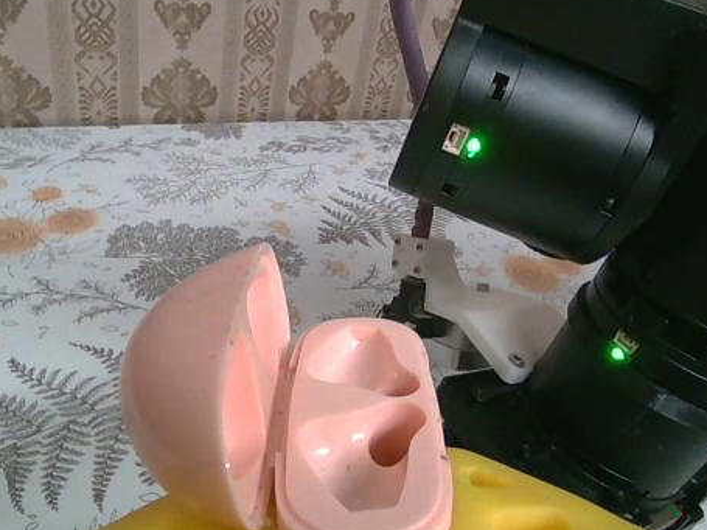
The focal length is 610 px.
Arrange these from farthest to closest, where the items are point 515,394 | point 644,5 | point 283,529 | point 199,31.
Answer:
point 199,31 → point 515,394 → point 644,5 → point 283,529

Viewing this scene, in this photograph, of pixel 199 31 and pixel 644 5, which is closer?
pixel 644 5

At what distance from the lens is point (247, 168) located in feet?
1.681

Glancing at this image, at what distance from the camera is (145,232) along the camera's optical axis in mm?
414

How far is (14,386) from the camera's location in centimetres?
29.4

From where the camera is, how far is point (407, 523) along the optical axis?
6.3 cm

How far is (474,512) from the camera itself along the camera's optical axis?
2.72 inches

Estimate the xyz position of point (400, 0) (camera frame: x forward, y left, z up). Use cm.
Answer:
(16.5, -1.3, 7.2)

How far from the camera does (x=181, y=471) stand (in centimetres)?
6.0

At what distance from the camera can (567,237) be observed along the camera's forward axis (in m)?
0.153

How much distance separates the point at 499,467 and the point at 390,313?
17.2 centimetres

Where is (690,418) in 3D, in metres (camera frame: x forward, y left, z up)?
(0.163, -0.091, -0.042)

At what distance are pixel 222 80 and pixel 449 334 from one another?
0.409 m

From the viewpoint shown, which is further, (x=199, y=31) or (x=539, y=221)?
(x=199, y=31)

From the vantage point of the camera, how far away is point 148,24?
499mm

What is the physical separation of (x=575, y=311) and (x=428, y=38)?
51.6 cm

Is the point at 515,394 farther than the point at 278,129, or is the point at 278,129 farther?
the point at 278,129

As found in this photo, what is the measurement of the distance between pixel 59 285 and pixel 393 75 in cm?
42.0

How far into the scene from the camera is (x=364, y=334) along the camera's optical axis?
0.097 meters

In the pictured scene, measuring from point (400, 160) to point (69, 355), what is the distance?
0.243 meters

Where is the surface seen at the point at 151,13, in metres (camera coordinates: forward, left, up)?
(0.496, 0.167, 0.208)

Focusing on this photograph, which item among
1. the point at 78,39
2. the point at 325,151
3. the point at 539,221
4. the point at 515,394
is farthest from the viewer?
the point at 325,151

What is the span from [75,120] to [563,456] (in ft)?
1.597
